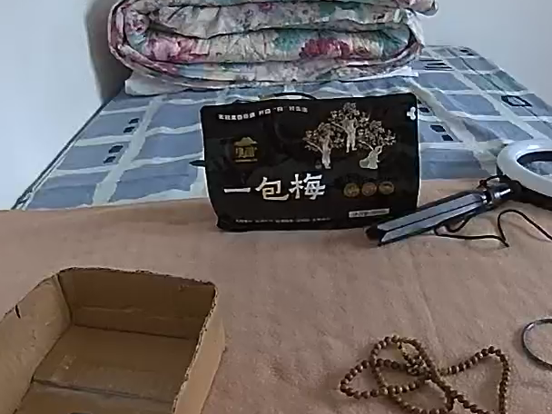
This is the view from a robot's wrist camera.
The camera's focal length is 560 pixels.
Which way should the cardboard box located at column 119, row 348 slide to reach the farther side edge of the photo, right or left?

Right

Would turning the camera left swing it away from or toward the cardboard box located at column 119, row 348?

Toward

